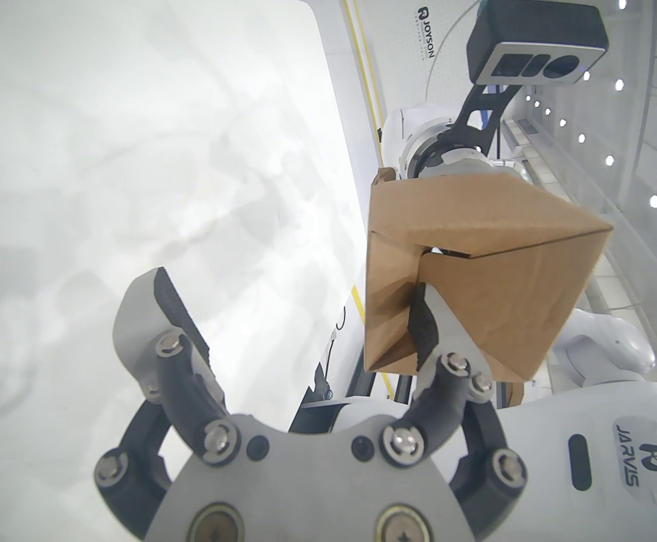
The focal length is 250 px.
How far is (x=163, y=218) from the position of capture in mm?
235

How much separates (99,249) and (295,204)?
0.292 meters

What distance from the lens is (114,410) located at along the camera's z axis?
196mm

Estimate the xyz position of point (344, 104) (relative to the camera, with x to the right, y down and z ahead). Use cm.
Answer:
(25.1, -140.9, 199.0)

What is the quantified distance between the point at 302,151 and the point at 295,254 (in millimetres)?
187

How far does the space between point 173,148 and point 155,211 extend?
6.9 cm

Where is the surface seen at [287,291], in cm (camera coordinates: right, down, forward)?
(-4.4, 2.7, 41.0)

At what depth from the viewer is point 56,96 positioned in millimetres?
159

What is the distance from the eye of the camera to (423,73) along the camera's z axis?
7.120 ft

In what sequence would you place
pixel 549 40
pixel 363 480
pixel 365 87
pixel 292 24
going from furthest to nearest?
pixel 365 87, pixel 292 24, pixel 549 40, pixel 363 480

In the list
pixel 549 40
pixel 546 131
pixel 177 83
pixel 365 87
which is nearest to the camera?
pixel 549 40

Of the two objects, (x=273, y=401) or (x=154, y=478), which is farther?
(x=273, y=401)

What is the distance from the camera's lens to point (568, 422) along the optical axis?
1.003ft

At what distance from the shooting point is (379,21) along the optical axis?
2069mm

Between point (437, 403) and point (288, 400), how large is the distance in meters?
0.397

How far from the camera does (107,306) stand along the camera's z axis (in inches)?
7.67

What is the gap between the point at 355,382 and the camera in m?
2.036

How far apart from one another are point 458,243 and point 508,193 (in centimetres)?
3.7

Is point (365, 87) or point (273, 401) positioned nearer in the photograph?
point (273, 401)

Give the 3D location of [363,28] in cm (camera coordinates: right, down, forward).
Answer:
(46.0, -230.2, 215.2)

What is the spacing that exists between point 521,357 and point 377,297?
2.89 inches

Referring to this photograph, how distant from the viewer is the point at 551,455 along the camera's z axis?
29.6 centimetres

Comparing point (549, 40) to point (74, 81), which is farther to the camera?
point (74, 81)
